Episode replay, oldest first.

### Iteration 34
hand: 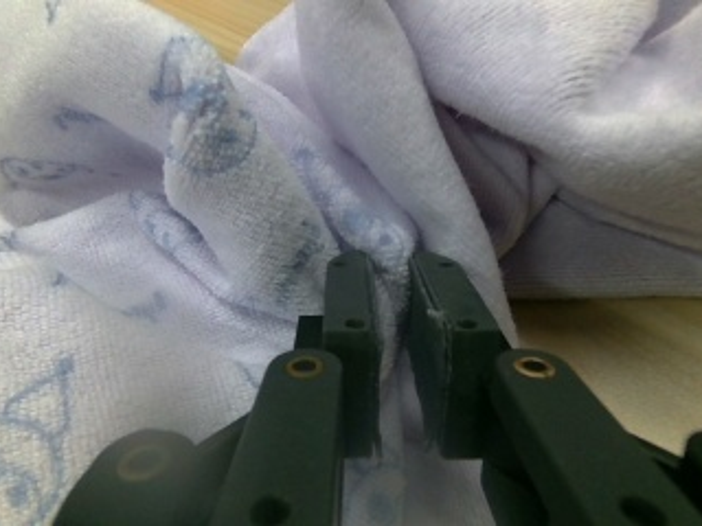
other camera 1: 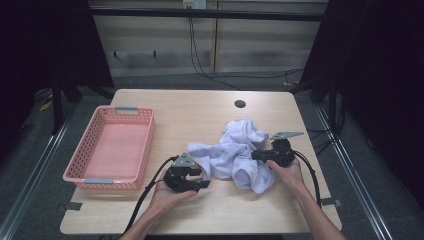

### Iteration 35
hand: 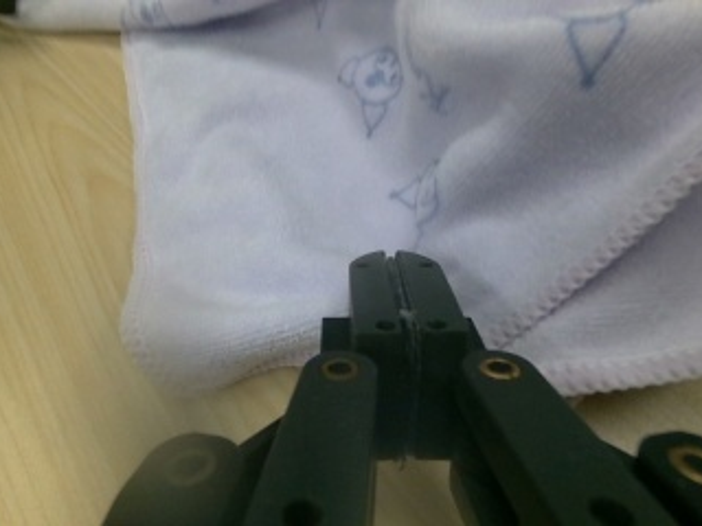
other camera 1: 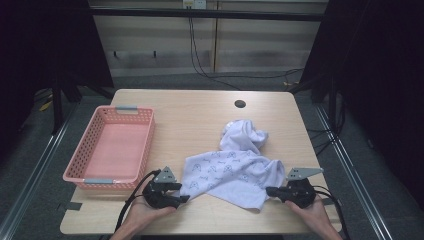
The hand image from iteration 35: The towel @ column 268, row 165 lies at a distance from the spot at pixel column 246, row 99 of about 3.6cm.
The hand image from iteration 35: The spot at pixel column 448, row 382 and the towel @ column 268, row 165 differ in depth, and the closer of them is the spot at pixel column 448, row 382.
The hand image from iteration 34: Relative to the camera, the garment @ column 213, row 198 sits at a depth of 9.4cm.
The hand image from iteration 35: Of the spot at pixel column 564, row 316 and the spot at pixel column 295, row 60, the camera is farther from the spot at pixel column 295, row 60.
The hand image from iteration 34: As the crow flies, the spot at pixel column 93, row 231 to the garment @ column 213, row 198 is 4.5cm.
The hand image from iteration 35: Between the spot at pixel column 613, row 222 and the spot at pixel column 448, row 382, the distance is 4.7cm.
